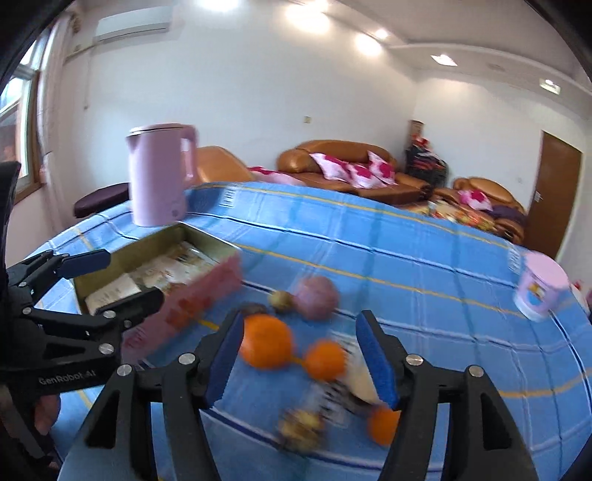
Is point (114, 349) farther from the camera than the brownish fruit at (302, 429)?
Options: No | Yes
No
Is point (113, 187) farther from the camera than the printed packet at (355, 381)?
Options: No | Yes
Yes
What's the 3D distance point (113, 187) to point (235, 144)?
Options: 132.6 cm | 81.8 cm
132.6 cm
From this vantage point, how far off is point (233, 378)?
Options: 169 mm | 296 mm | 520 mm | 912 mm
169 mm
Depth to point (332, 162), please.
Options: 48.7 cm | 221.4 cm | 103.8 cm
221.4 cm
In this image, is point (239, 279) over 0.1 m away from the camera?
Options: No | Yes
Yes
